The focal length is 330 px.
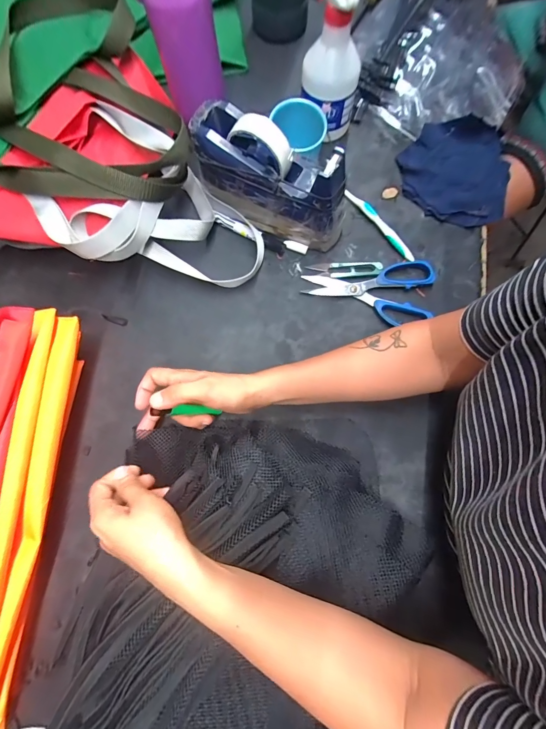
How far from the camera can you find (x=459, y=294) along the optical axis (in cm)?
44.6

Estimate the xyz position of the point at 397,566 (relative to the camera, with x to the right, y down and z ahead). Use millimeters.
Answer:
(127, 205, 334)

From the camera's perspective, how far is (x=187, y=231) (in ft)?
1.418

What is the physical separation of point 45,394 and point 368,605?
0.400 meters

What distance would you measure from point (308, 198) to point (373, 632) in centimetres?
43.8

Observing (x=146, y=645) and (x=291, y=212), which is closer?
(x=146, y=645)

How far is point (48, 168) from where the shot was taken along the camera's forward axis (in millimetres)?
381

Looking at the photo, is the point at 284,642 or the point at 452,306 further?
the point at 452,306

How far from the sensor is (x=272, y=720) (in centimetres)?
30.3

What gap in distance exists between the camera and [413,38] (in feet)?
1.653

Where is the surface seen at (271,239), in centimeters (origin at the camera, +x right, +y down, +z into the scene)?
(-0.2, -17.6, 46.2)

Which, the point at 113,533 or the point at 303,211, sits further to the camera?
the point at 303,211

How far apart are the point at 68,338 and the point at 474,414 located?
41.1 centimetres

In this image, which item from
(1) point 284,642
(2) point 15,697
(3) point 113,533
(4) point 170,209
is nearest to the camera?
(1) point 284,642

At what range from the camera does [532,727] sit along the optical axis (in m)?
0.182

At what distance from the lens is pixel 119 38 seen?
43.7 centimetres

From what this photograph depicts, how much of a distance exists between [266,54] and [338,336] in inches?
21.51

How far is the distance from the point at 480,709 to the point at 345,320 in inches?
14.33

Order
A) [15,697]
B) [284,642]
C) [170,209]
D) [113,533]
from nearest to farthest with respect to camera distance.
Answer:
[284,642]
[113,533]
[15,697]
[170,209]

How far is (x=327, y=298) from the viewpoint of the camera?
0.447 m

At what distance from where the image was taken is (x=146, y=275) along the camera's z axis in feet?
1.459

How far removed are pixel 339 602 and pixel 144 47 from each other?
2.647 feet

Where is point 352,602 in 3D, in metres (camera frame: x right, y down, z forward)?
(0.078, 0.235, 0.323)
